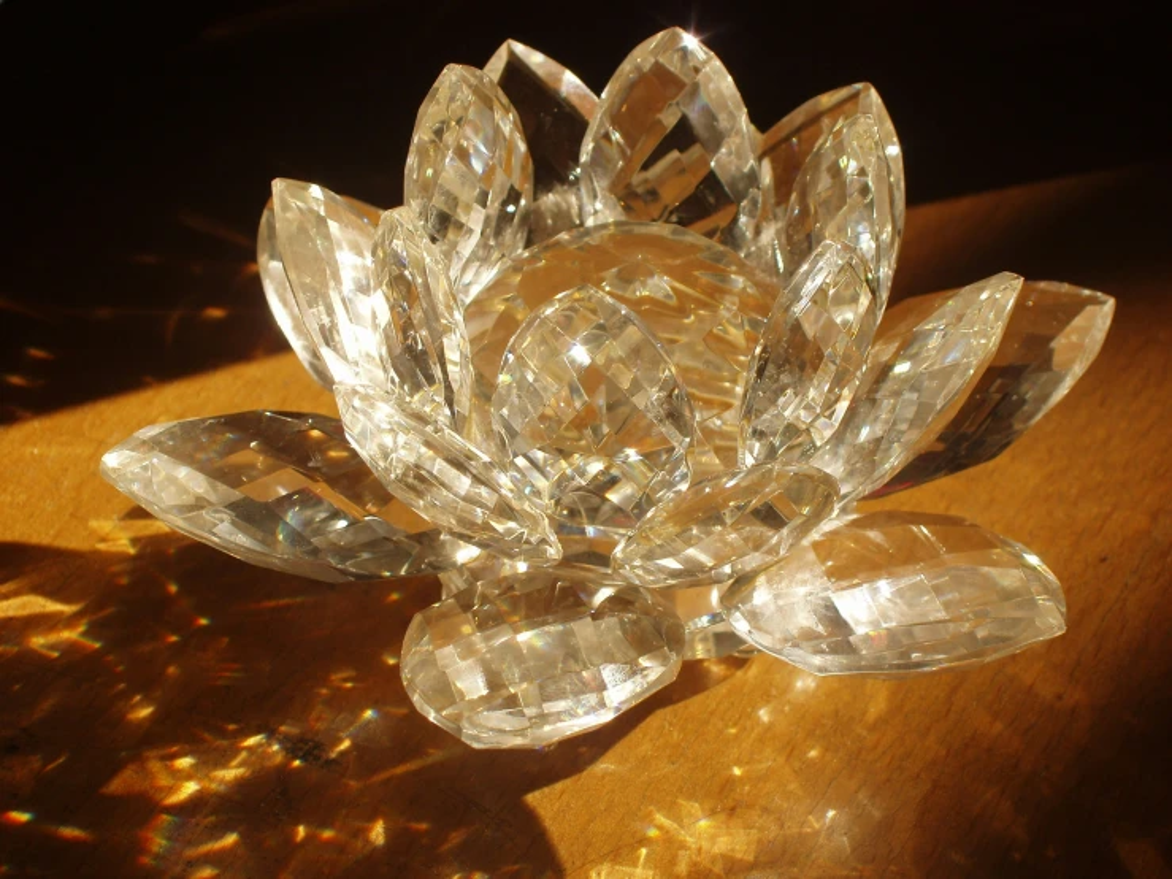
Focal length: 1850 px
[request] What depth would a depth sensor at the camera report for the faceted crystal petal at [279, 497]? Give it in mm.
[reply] Somewhere near 249 mm.
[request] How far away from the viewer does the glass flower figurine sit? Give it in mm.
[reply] Depth: 236 mm.
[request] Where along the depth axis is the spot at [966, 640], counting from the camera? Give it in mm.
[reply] About 239 mm from the camera.
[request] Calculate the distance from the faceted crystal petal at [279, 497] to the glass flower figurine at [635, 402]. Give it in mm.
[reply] Somewhere around 51 mm.
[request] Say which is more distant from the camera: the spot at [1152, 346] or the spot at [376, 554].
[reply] The spot at [1152, 346] sits farther back.
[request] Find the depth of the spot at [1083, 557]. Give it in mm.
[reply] Roughly 288 mm.
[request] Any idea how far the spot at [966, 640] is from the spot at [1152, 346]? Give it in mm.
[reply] Somewhere around 101 mm.
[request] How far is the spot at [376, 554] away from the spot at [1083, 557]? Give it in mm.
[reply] Looks like 112 mm.
